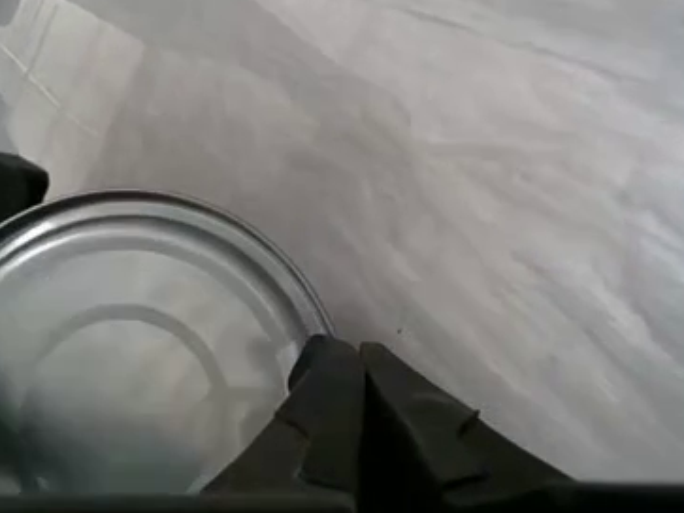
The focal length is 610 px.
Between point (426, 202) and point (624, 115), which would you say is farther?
point (426, 202)

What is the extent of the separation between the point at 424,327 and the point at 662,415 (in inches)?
1.82

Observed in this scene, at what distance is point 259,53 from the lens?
181mm

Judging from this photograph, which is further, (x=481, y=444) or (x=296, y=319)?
(x=296, y=319)

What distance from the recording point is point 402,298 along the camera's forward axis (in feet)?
0.444

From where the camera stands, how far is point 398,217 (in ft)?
0.459

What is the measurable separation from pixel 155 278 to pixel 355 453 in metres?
0.075

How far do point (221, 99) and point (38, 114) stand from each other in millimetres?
129

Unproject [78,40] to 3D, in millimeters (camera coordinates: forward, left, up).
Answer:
(257, 115, 94)

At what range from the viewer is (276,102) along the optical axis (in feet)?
0.566

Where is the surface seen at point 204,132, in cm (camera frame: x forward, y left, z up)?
(19.0, 4.4, 3.9)

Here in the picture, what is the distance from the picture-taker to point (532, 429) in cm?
11.4

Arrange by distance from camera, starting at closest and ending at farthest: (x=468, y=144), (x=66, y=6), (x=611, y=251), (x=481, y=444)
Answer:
(x=481, y=444) → (x=611, y=251) → (x=468, y=144) → (x=66, y=6)

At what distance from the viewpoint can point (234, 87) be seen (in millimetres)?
185

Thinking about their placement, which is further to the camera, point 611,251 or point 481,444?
point 611,251

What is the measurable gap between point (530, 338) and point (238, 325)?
0.192ft

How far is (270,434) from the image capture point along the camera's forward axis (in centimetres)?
7.0

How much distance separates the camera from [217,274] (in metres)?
0.128

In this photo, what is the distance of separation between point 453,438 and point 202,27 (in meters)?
0.174

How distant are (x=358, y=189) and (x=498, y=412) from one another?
0.199ft

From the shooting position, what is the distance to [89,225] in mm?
125

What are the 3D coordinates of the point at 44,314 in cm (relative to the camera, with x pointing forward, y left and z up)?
(12.6, 6.4, -1.2)

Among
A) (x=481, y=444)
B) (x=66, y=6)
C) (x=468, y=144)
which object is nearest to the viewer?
(x=481, y=444)
